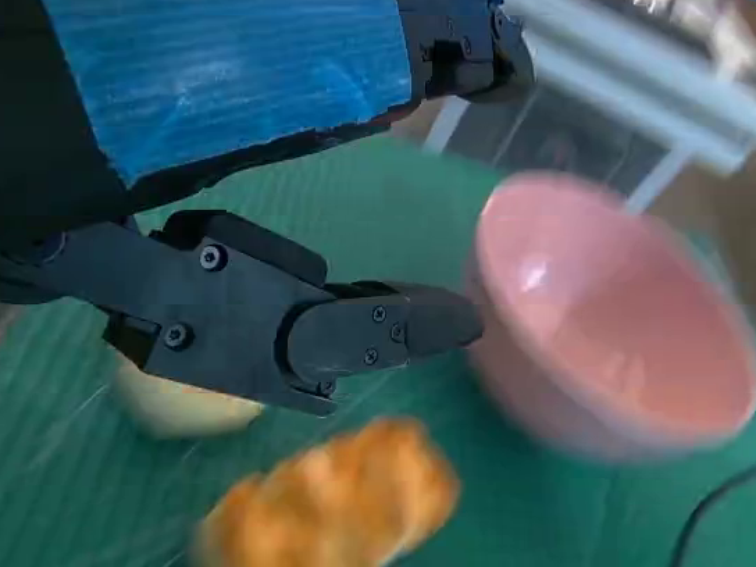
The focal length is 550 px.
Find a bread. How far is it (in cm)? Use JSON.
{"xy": [168, 409], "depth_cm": 24.6}
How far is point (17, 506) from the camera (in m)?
0.217
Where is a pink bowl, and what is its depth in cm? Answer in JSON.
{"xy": [619, 356], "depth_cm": 38.6}
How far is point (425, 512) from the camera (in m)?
0.249
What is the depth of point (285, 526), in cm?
22.4
